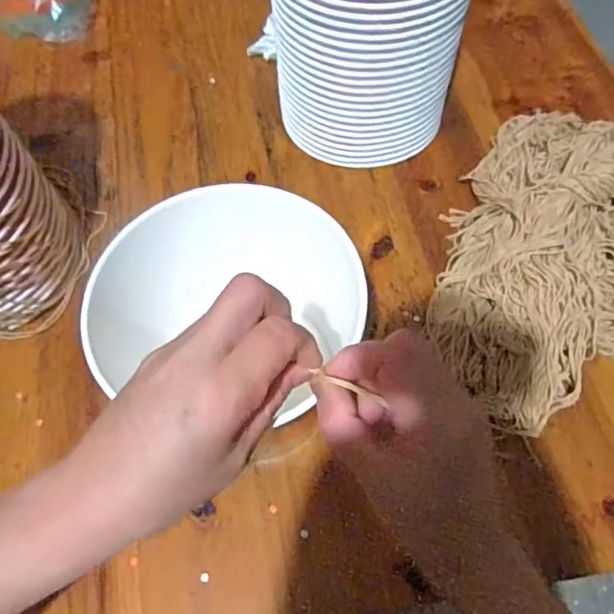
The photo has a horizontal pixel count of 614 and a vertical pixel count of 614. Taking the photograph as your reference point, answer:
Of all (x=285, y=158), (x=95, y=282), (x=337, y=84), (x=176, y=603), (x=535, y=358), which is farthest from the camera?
(x=285, y=158)

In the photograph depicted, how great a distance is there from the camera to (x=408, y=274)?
1.515ft

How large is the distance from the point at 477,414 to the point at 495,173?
0.221 metres

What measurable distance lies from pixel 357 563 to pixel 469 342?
0.579 ft

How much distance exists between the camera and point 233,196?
321mm

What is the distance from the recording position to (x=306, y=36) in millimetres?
443

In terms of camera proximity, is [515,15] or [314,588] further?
[515,15]

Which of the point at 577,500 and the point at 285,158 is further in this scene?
the point at 285,158

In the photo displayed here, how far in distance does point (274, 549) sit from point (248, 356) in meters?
0.201

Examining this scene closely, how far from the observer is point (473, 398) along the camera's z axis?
386 millimetres

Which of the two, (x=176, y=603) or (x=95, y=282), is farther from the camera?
(x=176, y=603)

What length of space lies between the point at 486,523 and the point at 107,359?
265mm

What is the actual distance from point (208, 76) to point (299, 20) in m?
0.185

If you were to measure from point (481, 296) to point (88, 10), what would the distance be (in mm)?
572

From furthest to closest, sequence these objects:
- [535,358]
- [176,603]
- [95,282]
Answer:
1. [535,358]
2. [176,603]
3. [95,282]

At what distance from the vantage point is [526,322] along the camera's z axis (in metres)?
0.405

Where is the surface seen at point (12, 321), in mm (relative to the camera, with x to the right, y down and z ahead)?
(-248, 13, 443)

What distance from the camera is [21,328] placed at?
1.477ft

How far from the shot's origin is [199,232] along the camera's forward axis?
316 mm

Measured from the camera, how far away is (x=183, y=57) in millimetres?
604

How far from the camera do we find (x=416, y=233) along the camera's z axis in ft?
1.584

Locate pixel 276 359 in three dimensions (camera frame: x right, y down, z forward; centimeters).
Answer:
(-1.4, 2.3, 23.0)

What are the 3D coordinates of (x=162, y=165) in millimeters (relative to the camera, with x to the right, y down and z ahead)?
(-147, -143, 537)
